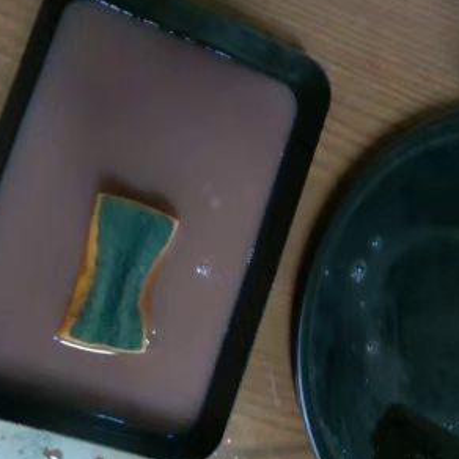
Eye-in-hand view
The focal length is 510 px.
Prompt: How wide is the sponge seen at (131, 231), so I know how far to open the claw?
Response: It measures about 4.7 cm.

